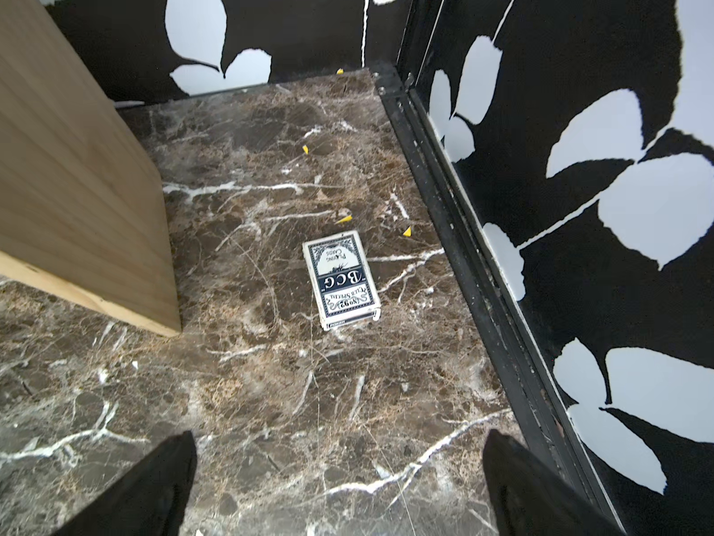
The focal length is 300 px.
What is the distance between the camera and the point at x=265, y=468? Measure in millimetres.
272 millimeters.
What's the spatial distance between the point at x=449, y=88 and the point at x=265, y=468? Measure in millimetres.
507 millimeters.
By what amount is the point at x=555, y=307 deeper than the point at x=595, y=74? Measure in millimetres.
85 millimeters.
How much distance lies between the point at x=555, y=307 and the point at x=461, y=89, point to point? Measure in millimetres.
294 millimeters.
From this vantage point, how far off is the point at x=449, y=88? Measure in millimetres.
455 millimeters.
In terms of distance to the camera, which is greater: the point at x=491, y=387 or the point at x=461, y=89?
The point at x=461, y=89.
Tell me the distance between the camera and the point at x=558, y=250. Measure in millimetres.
350 millimeters.
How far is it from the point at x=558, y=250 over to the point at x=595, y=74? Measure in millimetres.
156 millimeters.
